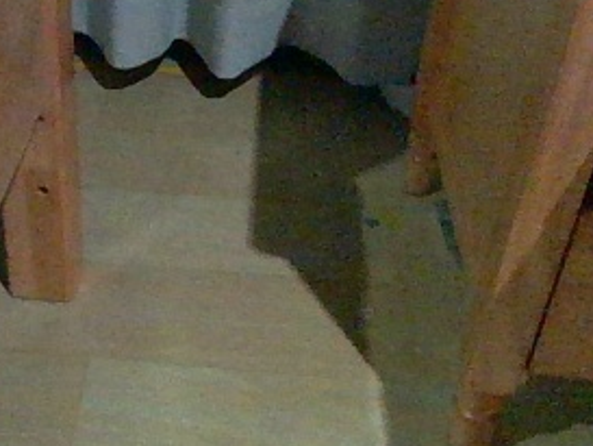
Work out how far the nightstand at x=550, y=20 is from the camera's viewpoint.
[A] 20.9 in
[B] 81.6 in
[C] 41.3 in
A

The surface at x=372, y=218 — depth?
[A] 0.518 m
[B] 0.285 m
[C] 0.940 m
C

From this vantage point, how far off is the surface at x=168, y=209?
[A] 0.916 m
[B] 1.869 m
A

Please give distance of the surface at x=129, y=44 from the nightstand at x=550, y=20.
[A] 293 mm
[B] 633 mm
B

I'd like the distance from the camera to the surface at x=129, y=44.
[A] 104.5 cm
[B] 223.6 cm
A

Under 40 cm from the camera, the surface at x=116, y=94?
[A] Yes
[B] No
B

